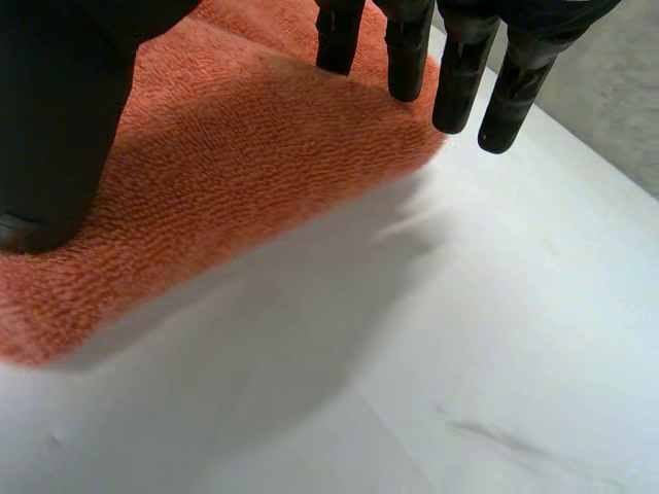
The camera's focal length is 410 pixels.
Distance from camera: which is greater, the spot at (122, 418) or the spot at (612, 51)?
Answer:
The spot at (612, 51)
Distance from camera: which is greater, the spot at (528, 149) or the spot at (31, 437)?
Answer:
The spot at (528, 149)
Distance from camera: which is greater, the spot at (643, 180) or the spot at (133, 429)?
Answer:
The spot at (643, 180)
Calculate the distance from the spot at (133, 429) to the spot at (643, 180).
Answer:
24.1 in
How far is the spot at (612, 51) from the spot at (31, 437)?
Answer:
25.2 in
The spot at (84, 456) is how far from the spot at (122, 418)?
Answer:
0.4 in
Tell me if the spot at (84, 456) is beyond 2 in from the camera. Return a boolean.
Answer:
True
